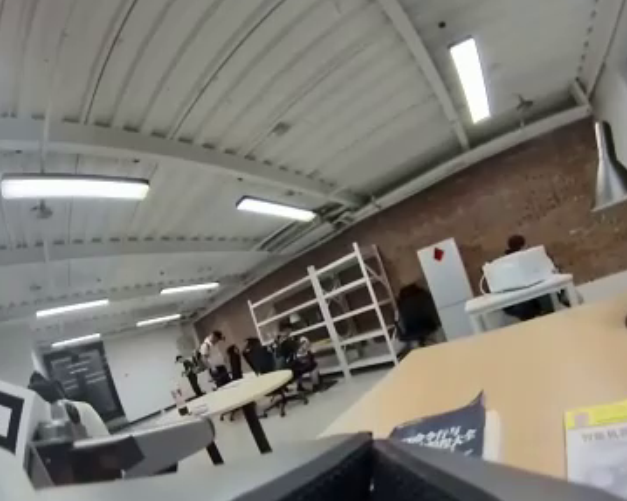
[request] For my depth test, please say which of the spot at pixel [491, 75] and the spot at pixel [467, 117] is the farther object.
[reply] the spot at pixel [467, 117]
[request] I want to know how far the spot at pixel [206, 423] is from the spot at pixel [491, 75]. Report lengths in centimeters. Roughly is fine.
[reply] 342 cm
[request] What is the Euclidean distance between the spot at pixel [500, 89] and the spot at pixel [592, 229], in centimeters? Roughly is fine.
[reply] 215 cm
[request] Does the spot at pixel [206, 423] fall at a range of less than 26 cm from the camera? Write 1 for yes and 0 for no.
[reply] 1
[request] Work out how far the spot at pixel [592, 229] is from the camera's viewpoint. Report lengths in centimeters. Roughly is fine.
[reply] 228 cm
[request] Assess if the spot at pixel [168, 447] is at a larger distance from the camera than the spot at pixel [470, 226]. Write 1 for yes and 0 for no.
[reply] 0
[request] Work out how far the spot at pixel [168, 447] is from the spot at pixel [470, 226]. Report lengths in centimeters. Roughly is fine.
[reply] 409 cm
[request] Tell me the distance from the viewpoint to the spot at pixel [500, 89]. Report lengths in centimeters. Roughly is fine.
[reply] 239 cm
